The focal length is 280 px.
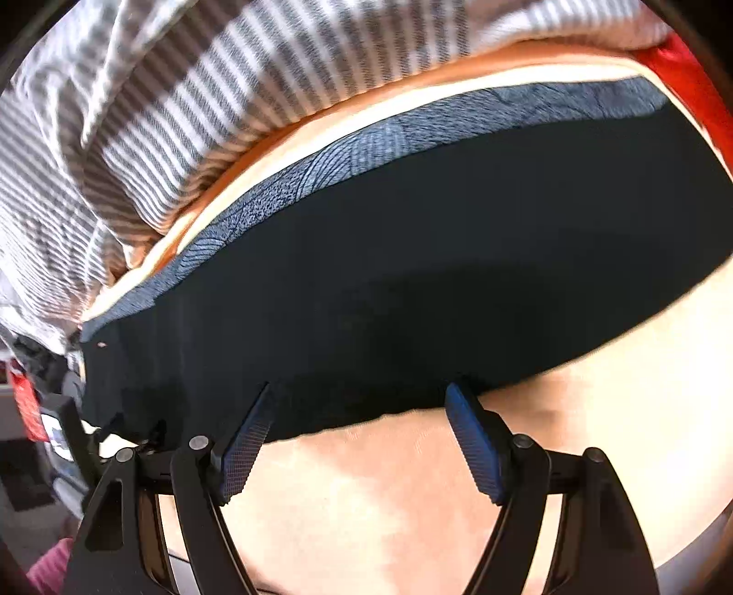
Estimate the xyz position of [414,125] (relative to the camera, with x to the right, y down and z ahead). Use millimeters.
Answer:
(28, -102, 132)

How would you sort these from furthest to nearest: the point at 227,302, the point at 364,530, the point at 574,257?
the point at 227,302
the point at 364,530
the point at 574,257

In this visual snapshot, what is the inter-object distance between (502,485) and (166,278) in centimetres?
29.3

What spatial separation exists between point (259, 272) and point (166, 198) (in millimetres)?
118

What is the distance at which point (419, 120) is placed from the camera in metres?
0.131

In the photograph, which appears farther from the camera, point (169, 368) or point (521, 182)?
point (169, 368)

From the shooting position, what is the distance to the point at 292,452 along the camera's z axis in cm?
15.9

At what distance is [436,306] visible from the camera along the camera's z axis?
0.428 ft

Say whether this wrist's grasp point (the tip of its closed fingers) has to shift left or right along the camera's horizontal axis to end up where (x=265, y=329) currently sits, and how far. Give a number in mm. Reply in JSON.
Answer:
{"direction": "left", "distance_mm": 63}

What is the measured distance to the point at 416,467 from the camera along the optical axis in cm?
12.9

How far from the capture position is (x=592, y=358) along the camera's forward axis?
10.0cm

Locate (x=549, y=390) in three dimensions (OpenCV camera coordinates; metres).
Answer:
(0.085, 0.038, 0.107)

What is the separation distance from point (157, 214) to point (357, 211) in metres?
0.187

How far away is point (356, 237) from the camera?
5.84 inches

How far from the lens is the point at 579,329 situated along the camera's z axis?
4.08 inches

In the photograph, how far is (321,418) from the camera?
0.150 m

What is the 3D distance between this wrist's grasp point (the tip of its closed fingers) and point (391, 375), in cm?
1.4

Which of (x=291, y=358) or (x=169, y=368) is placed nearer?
(x=291, y=358)

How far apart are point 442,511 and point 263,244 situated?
19.3cm

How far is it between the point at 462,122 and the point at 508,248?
0.245ft

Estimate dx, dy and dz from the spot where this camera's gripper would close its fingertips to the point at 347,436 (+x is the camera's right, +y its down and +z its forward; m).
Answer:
(-0.011, 0.034, 0.014)

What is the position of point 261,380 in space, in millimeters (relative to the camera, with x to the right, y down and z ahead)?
(-66, 46, 168)

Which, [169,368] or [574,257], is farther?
[169,368]

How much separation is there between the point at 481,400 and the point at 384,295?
7.0cm

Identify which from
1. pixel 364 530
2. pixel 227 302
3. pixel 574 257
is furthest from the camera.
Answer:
pixel 227 302

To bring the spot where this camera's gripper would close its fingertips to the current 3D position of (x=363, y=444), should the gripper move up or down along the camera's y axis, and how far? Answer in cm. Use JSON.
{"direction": "down", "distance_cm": 3.7}

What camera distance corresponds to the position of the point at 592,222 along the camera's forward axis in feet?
0.334
